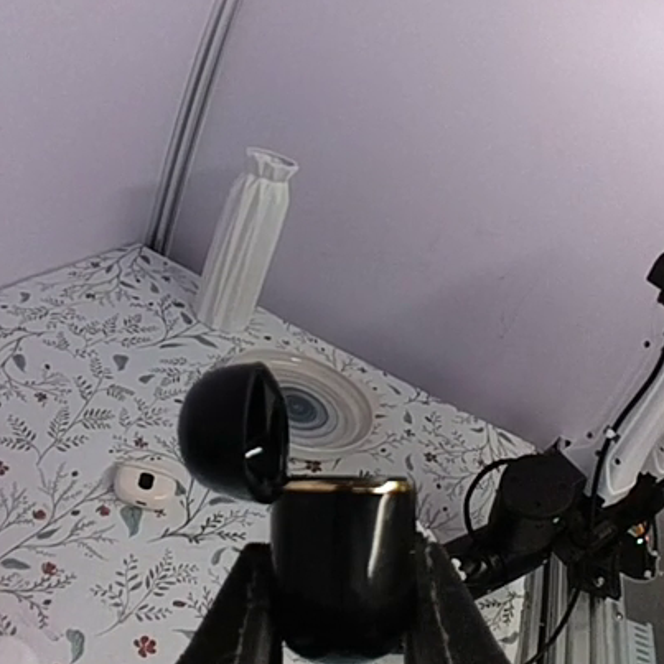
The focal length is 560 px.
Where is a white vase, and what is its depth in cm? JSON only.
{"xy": [256, 206], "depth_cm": 67.9}
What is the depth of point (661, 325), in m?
0.391
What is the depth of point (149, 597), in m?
0.361
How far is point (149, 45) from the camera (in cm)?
69.6
